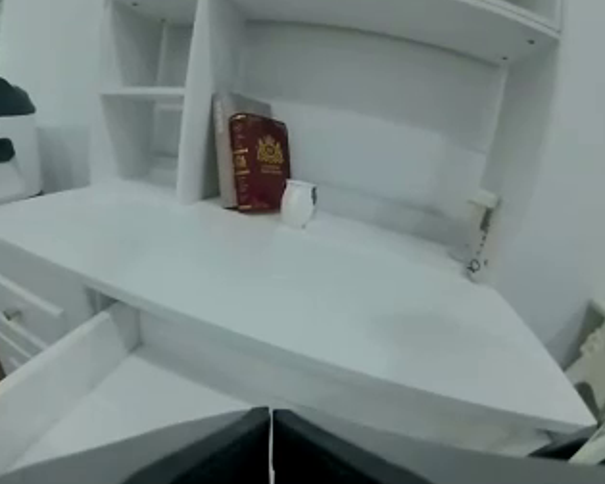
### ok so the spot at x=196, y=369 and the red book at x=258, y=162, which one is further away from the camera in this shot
The red book at x=258, y=162.

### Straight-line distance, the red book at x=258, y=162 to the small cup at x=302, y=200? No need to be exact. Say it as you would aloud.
Sixteen centimetres.

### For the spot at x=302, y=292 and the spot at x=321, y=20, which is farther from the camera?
The spot at x=321, y=20.

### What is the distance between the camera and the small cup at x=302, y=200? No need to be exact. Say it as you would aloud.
Sixty-four centimetres.

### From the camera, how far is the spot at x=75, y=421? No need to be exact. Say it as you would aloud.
Twenty-three centimetres.

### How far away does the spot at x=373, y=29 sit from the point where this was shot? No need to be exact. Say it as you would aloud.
Sixty-eight centimetres.

